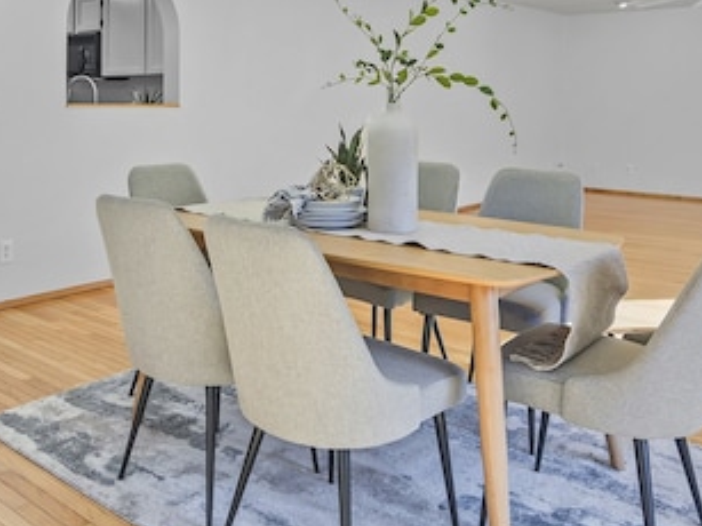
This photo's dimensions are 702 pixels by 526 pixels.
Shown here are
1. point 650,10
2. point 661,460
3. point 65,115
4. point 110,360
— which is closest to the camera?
point 661,460

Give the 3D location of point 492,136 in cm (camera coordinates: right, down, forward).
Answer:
(153, -140, 926)

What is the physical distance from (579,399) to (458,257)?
47 centimetres

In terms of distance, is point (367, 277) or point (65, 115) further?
point (65, 115)

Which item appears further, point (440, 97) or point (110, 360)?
point (440, 97)

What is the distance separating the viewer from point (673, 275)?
234 inches

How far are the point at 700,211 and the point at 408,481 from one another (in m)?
7.69

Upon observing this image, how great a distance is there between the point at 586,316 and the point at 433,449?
0.86 meters

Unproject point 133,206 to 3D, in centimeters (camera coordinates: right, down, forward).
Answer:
(-59, -15, 217)

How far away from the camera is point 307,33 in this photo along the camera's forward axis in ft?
20.7

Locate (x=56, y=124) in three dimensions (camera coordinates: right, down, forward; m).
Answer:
(-1.70, -0.80, 4.58)

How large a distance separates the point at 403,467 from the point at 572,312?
85 centimetres

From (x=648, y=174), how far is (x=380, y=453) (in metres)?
8.72

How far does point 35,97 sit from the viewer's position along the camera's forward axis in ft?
14.6

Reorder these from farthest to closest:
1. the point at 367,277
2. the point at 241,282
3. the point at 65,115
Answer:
the point at 65,115 > the point at 367,277 > the point at 241,282

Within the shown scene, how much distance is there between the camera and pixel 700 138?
1019 centimetres

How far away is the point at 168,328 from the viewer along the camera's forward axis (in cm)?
225

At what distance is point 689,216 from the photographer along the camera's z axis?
8.96m

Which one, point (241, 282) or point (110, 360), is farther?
point (110, 360)

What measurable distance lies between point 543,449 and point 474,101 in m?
6.45

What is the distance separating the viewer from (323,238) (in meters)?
2.48

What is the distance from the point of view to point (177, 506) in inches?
93.8

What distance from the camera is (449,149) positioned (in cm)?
853
